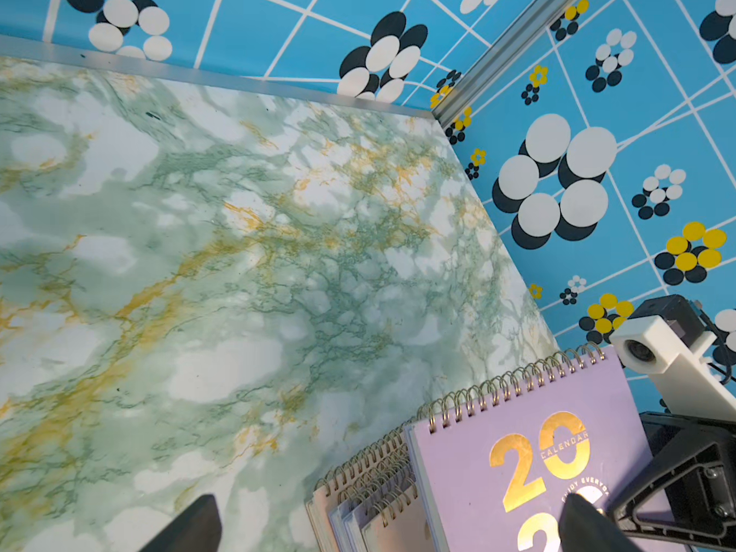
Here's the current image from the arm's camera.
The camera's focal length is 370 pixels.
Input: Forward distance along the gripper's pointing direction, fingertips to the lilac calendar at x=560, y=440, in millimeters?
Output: 105 millimeters
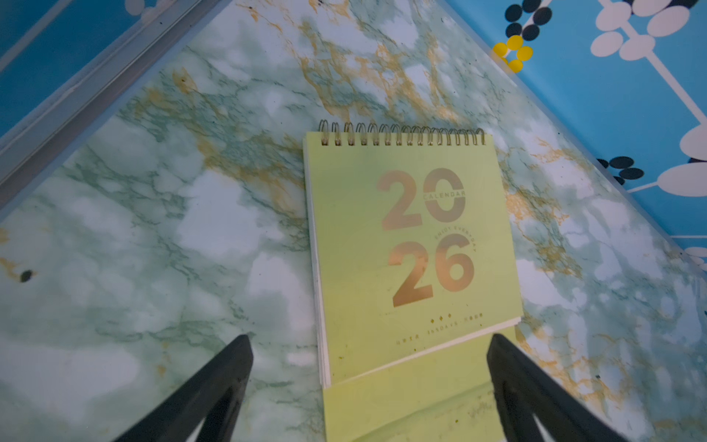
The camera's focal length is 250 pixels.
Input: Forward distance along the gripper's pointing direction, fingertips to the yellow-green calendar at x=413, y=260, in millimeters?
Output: 79 millimeters
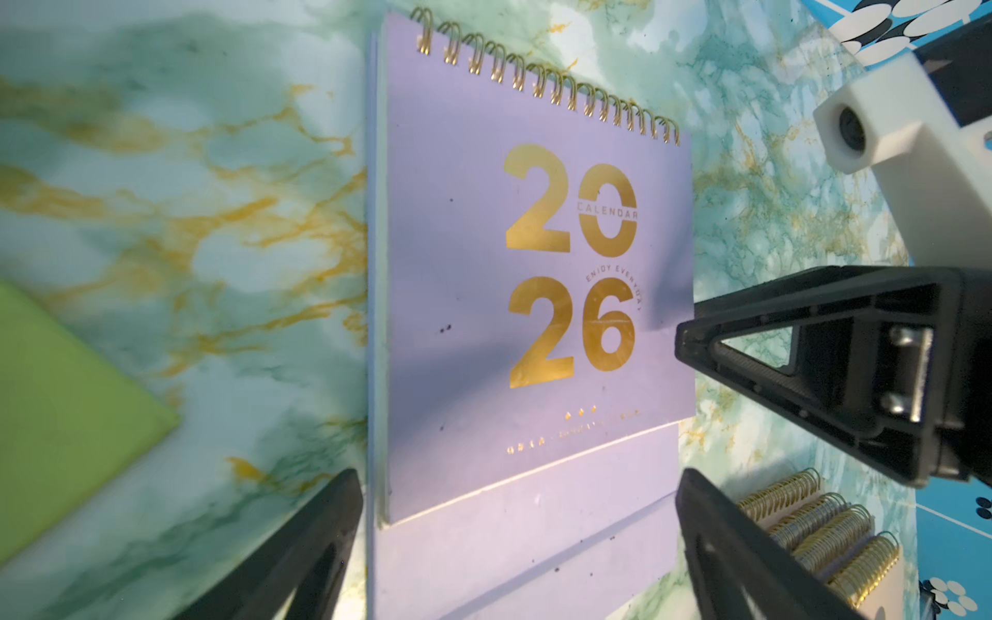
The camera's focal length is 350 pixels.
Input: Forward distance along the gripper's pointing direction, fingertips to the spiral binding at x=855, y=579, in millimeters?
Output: 45 millimeters
